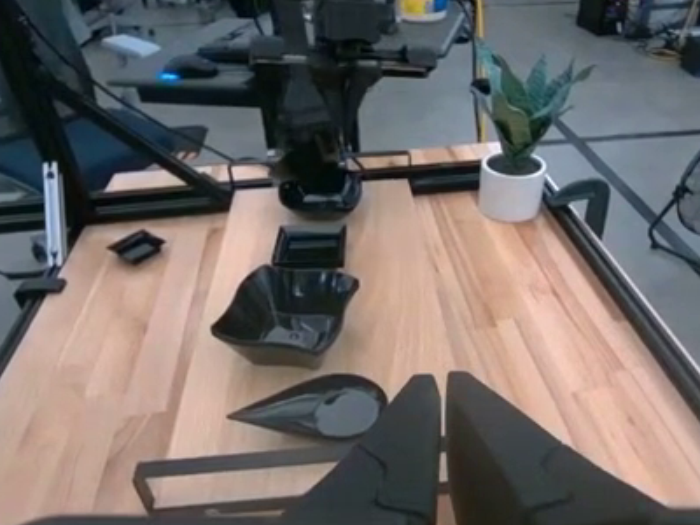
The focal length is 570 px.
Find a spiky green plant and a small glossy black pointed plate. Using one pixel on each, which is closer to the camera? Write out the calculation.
Spiky green plant: at (524, 104), depth ≈ 74.6 cm
Small glossy black pointed plate: at (329, 408), depth ≈ 35.9 cm
Compare the depths: 35.9 < 74.6
Answer: small glossy black pointed plate
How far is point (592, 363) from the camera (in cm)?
61.7
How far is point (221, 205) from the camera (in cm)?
89.8
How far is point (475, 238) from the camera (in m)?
0.823
